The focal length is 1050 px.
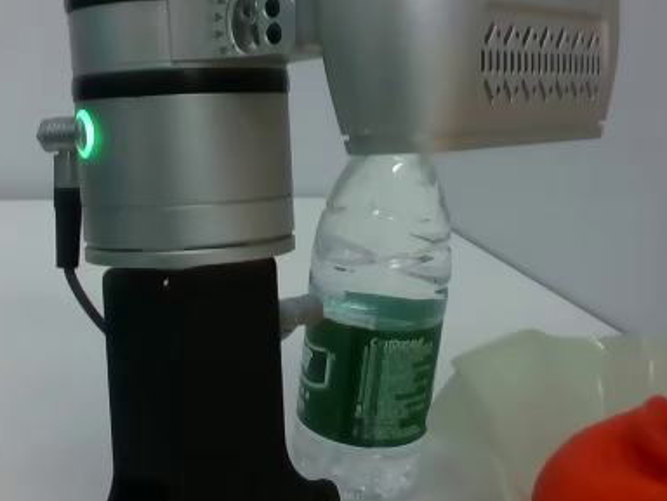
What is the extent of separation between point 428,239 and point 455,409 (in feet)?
0.249

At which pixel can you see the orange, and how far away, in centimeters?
[647,494], 39.4 centimeters

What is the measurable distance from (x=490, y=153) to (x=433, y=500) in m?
0.417

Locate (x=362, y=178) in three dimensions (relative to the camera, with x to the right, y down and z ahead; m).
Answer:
(0.012, -0.030, 0.435)

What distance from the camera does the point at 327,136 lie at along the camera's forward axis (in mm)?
938

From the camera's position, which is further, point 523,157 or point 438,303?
point 523,157

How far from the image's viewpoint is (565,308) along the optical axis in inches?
28.92

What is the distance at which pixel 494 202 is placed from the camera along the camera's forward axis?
83.1 cm

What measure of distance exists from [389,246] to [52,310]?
27.9 centimetres

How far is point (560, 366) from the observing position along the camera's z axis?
1.681 feet

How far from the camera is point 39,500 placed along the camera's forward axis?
436 millimetres

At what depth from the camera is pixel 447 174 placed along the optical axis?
895 millimetres

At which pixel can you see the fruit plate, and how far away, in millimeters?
(504, 387), 489 millimeters

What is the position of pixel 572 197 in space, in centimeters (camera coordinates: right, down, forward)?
(16.7, -3.7, 74.1)

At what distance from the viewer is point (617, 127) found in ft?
2.286

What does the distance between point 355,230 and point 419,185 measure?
0.032 m

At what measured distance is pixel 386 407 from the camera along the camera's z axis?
1.457 feet

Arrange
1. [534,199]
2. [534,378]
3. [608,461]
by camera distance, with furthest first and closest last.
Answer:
1. [534,199]
2. [534,378]
3. [608,461]

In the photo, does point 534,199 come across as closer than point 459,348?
No
